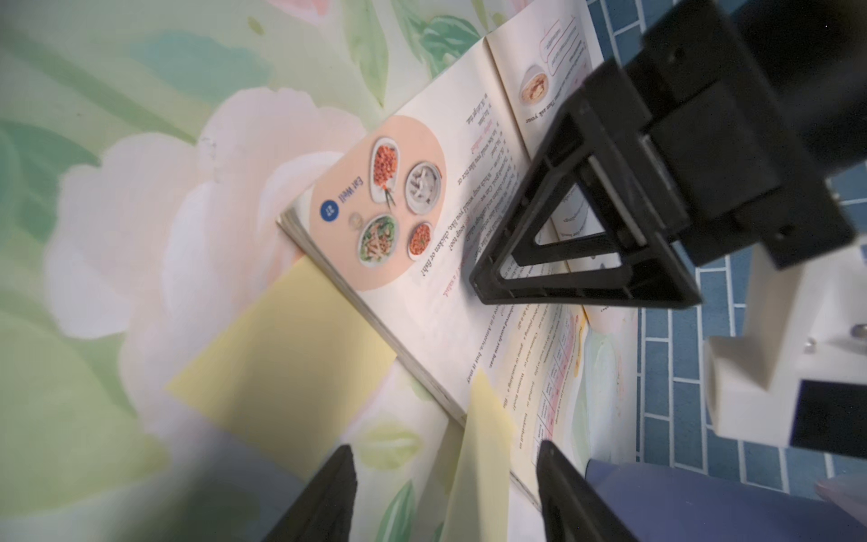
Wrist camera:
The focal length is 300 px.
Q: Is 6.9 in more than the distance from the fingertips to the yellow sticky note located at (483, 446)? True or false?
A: true
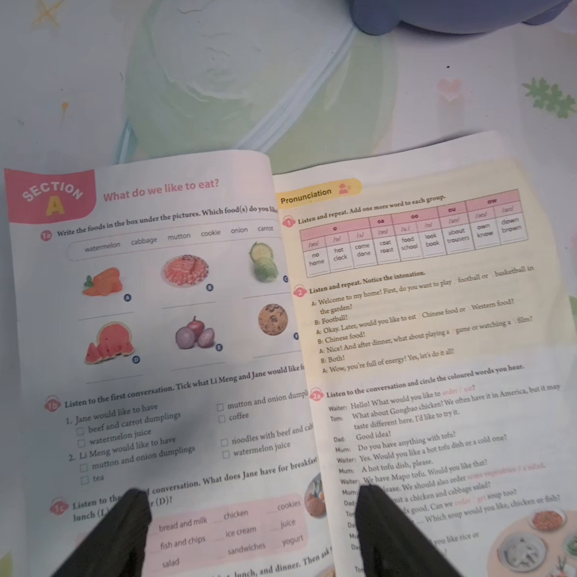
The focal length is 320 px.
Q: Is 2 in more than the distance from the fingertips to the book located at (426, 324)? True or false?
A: false
